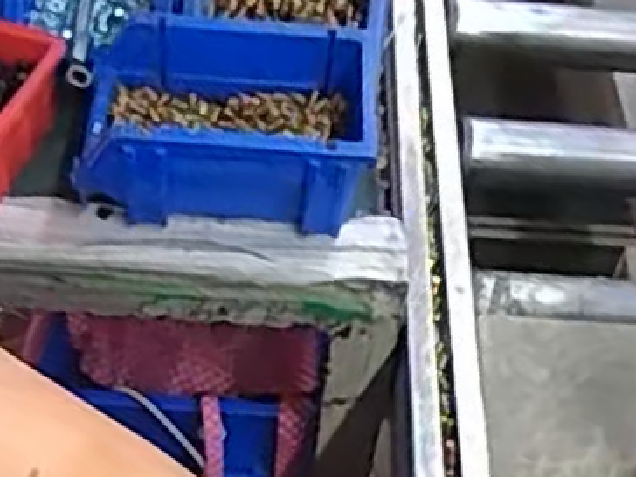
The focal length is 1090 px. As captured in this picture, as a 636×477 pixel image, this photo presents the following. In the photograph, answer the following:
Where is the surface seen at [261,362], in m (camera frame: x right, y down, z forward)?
(-0.042, 0.091, 0.796)

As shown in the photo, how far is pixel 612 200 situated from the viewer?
40.91 inches

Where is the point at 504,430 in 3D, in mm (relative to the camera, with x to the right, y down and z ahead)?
(97, 100, 562)

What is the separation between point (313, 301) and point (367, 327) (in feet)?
0.128

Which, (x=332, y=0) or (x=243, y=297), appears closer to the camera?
(x=243, y=297)

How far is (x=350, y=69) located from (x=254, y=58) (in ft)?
0.186

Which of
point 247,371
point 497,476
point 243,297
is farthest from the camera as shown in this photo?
point 247,371

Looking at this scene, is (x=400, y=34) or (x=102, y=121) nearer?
(x=102, y=121)

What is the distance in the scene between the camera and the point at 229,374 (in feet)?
2.618

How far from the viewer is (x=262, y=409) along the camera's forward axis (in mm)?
742

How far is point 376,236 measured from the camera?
614 mm

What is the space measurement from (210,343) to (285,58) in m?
0.253

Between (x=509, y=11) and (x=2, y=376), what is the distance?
24.44 inches

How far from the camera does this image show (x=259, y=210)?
2.030 ft

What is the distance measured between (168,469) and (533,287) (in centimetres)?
34.1

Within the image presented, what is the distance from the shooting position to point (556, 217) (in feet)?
3.461

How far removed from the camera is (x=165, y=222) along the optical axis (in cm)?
61.3

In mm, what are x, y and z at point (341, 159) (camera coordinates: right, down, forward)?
(12, -41, 568)

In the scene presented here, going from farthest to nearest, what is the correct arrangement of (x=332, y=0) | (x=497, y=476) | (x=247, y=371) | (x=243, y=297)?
(x=247, y=371)
(x=332, y=0)
(x=243, y=297)
(x=497, y=476)

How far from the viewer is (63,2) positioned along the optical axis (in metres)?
0.694

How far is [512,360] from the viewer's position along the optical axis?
592mm

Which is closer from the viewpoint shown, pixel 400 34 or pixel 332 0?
pixel 332 0

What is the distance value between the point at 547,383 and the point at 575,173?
234 millimetres
